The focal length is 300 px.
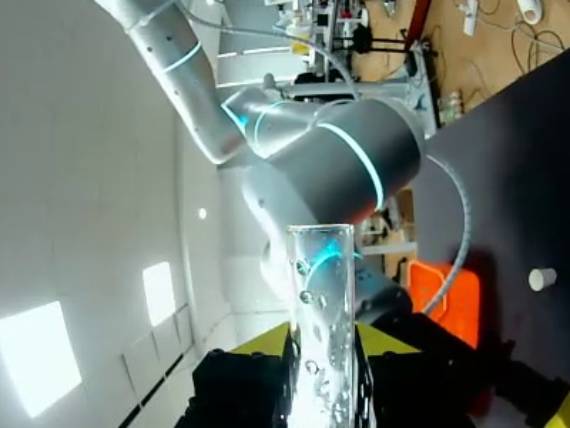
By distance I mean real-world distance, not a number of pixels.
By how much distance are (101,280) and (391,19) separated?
3593mm

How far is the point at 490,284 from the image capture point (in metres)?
0.337

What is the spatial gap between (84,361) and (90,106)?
6.337ft

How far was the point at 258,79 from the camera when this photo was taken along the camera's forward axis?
5.480 m

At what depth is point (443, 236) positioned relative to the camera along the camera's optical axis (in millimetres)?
493

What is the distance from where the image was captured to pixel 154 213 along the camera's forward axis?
10.322ft

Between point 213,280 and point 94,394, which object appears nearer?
point 94,394

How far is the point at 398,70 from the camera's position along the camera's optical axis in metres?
2.188

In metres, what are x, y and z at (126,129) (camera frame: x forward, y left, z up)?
(2.564, 1.557, 0.803)

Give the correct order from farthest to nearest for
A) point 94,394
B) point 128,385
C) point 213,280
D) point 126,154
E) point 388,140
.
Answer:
point 213,280
point 126,154
point 128,385
point 94,394
point 388,140

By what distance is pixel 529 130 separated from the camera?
23.9 centimetres

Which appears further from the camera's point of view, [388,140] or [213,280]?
[213,280]

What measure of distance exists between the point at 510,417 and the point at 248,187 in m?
0.432

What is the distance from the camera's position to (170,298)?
326.4cm

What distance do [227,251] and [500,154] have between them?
5.186m

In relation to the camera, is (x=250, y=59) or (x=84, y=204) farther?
(x=250, y=59)

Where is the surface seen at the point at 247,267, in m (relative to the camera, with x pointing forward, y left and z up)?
(5.225, 0.668, -0.931)

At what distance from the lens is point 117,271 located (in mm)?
2317

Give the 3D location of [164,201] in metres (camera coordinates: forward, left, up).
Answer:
(3.405, 1.437, 0.140)

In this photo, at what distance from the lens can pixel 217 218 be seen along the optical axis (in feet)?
17.100

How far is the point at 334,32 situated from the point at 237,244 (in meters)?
4.034

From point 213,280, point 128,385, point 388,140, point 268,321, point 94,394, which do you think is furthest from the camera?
point 268,321

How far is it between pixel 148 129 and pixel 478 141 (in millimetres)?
3348
